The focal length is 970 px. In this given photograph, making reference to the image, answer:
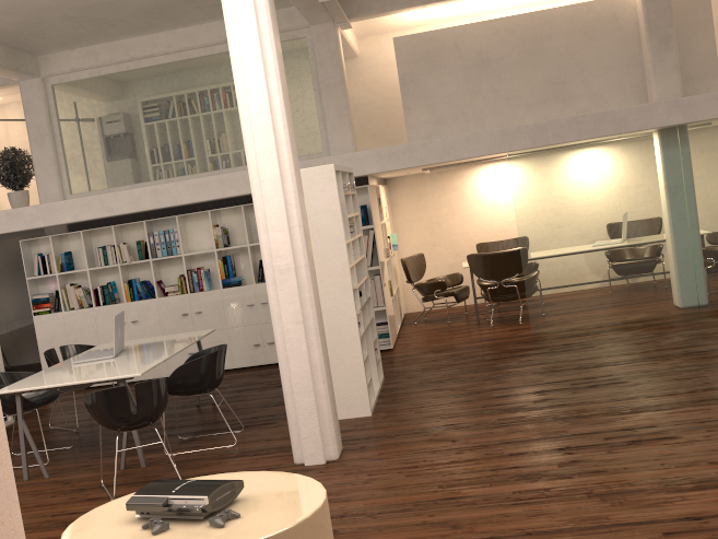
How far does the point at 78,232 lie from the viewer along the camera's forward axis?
15.1m

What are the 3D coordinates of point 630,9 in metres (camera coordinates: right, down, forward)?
(4.00, -3.85, 14.84)

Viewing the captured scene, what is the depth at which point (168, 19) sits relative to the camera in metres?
14.1

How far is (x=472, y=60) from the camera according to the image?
15102mm

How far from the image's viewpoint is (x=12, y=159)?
53.2 ft

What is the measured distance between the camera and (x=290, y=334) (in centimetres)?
859

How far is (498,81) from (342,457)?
8.11 m

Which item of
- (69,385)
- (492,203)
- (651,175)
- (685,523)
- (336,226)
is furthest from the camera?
(492,203)

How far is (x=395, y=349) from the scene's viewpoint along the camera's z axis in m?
14.7

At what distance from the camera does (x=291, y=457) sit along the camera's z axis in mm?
9049

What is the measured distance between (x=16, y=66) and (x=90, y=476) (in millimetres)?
7506

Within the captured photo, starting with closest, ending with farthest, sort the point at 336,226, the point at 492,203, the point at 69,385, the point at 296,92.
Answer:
the point at 69,385, the point at 336,226, the point at 296,92, the point at 492,203

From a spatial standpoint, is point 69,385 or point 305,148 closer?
point 69,385

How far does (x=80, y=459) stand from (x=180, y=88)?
6.98 metres

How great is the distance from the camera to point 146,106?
1523 centimetres

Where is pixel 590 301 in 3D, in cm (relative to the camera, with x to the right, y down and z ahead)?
(331, 46, 1420)

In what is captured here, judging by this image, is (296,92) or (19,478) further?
(296,92)

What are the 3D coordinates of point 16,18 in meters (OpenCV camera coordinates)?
(-4.47, -3.29, 12.48)

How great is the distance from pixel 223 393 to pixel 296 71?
17.0 feet

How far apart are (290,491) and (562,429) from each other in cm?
358

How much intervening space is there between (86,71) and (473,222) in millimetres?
7688

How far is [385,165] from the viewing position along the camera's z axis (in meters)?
13.9

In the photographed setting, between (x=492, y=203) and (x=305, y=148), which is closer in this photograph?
(x=305, y=148)
